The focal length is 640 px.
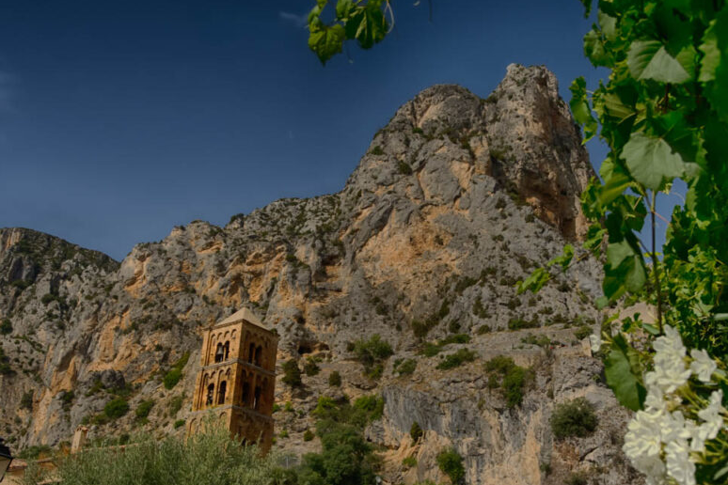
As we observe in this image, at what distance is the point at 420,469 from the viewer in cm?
4775

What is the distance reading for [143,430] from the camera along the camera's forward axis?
18152 millimetres

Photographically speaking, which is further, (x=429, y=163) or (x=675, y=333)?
(x=429, y=163)

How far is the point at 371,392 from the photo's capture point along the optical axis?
60.9 metres

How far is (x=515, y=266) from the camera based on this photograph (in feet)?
209

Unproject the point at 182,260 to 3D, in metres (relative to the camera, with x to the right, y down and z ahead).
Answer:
(-22.29, 2.34, 80.71)

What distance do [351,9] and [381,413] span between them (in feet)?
183

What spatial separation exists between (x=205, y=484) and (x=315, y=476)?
31.5 meters

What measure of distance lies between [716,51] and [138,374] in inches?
3021

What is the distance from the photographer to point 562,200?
7713 centimetres

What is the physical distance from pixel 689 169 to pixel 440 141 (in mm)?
78913

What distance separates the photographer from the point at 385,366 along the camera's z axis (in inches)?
2492

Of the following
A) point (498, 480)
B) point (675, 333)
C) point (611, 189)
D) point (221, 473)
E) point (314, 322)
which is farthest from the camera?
point (314, 322)

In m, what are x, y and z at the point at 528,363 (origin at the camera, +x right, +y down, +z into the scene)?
(13.00, 9.59, 50.01)

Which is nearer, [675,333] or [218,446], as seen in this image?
[675,333]

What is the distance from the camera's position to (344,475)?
4662cm

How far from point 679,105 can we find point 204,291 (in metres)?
78.7

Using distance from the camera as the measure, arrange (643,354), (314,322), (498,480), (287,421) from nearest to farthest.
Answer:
1. (643,354)
2. (498,480)
3. (287,421)
4. (314,322)

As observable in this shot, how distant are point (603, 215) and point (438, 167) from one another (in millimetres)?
74539

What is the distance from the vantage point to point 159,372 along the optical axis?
71.4 meters

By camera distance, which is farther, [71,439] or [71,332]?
[71,332]

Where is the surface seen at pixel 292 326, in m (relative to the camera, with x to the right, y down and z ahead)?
(-7.46, 8.91, 67.97)

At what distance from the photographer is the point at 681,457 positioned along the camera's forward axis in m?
1.26
